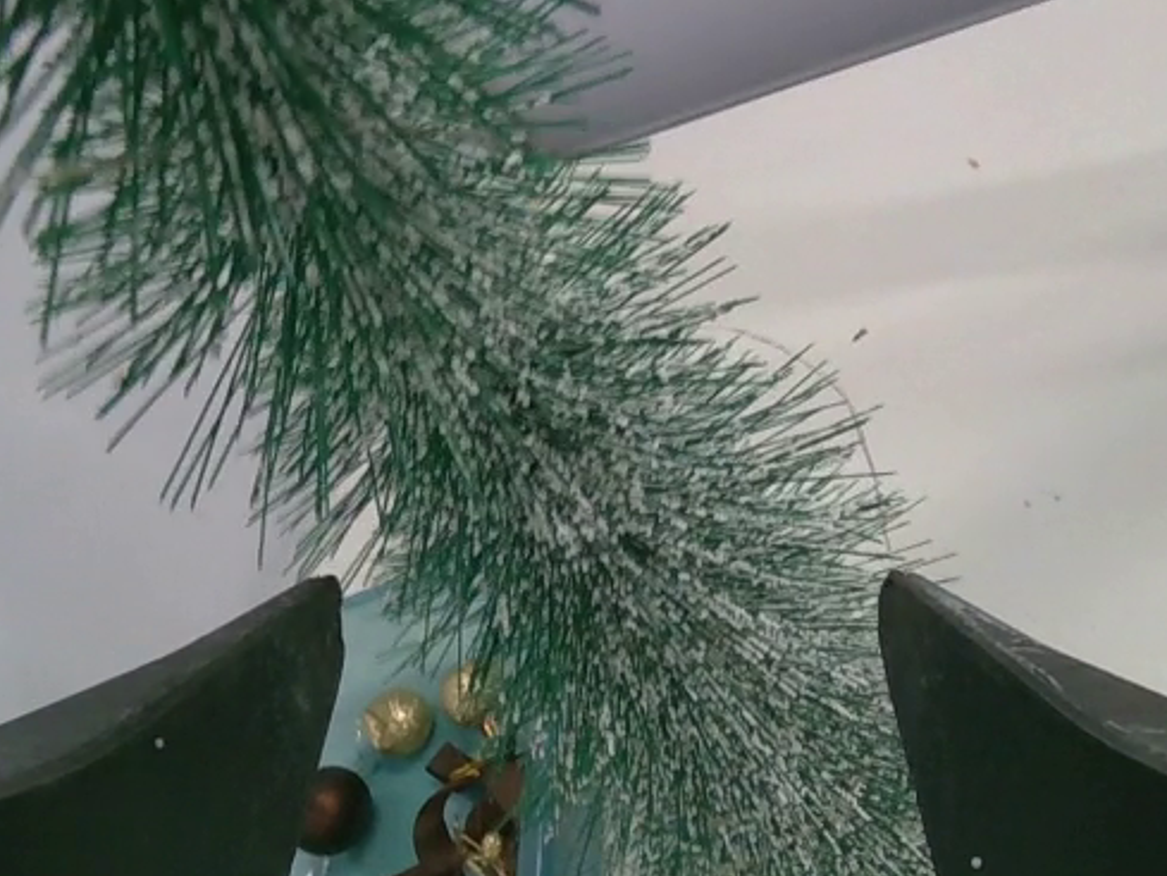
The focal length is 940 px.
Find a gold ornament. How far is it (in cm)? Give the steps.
Pixel: (402, 722)
Opposite edges: (376, 700), (422, 746)
Apparent span = √((422 − 376)² + (746 − 700)²) = 65 px
Physical span ≈ 3.7 cm
Distance from the camera = focal length × physical span ÷ apparent span = 940 × 3.7 ÷ 65 = 53.5 cm
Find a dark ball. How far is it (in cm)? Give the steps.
Pixel: (337, 812)
Opposite edges: (328, 855), (349, 770)
Apparent span = √((349 − 328)² + (855 − 770)²) = 88 px
Physical span ≈ 4.5 cm
Distance from the camera = focal length × physical span ÷ apparent span = 940 × 4.5 ÷ 88 = 48.1 cm
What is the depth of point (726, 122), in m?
0.742
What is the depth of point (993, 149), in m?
0.560
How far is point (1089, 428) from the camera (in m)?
0.424
